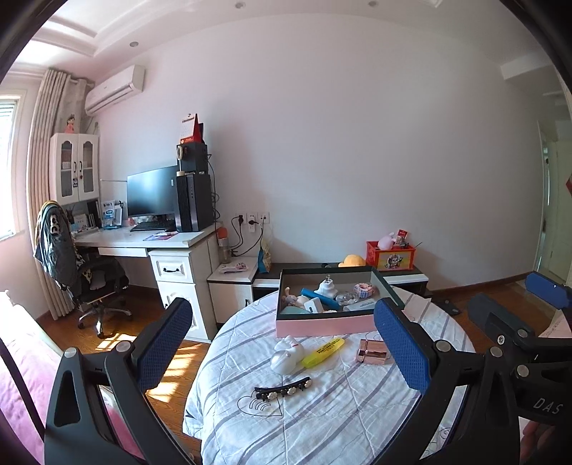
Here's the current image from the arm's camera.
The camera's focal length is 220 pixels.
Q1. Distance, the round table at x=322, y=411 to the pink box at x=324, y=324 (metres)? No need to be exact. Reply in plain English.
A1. The vector from the round table at x=322, y=411 to the pink box at x=324, y=324 has a length of 0.2m.

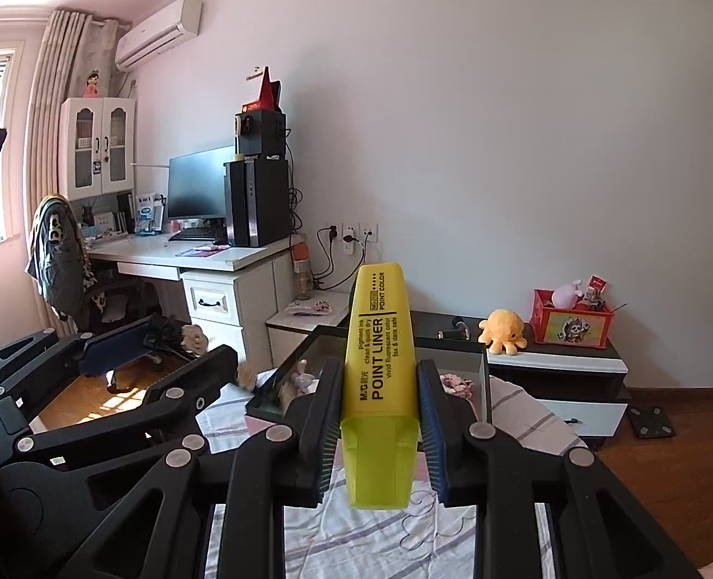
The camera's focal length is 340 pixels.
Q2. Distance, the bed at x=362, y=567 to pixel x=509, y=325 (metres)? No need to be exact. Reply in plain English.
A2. The vector from the bed at x=362, y=567 to pixel x=509, y=325 has a length of 1.1m.

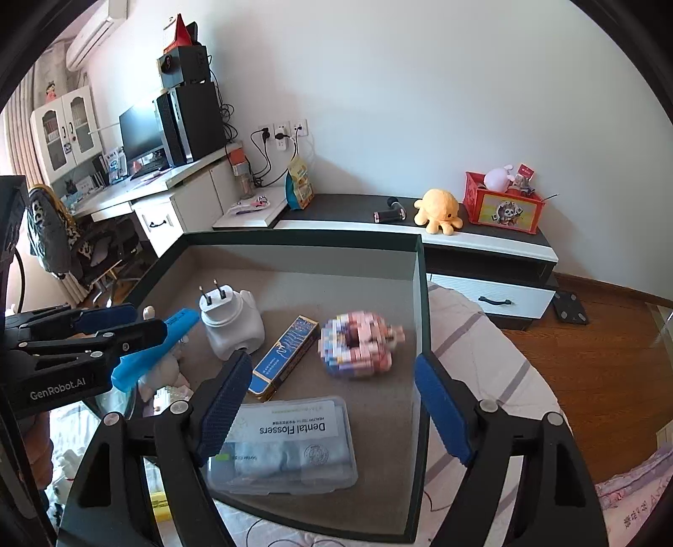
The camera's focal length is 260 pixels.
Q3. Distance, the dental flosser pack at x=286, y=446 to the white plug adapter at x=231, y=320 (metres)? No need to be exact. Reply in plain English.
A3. The vector from the dental flosser pack at x=286, y=446 to the white plug adapter at x=231, y=320 has a length of 0.1m.

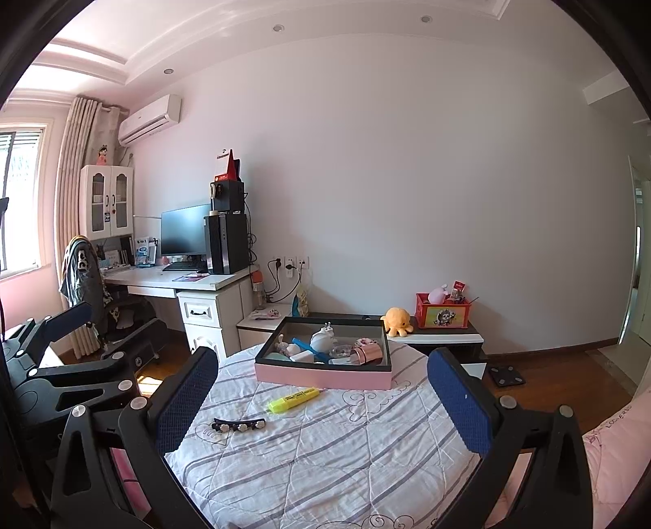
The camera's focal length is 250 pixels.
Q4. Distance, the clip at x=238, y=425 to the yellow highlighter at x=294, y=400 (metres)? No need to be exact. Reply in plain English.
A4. The vector from the clip at x=238, y=425 to the yellow highlighter at x=294, y=400 has a length of 0.1m.

